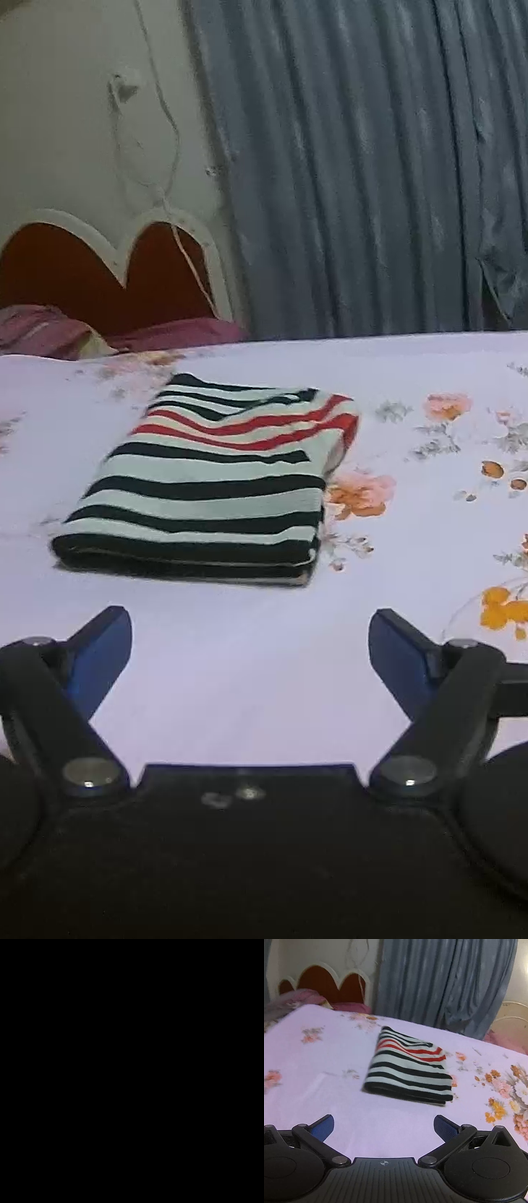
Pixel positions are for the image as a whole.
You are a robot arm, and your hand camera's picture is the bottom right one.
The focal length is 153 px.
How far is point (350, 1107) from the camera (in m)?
0.305
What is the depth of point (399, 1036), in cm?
49.9
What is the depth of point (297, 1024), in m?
0.517
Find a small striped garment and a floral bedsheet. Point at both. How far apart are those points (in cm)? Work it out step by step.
Small striped garment: at (408, 1069), depth ≈ 39.2 cm
Floral bedsheet: at (313, 1065), depth ≈ 37.8 cm
Difference in the image plane ≈ 25.4 cm
Depth difference = 39.2 - 37.8 = 1.4 cm
Straight-line distance = √(difference in the image plane² + depth difference²) = √(25.4² + 1.4²) = 25.4 cm
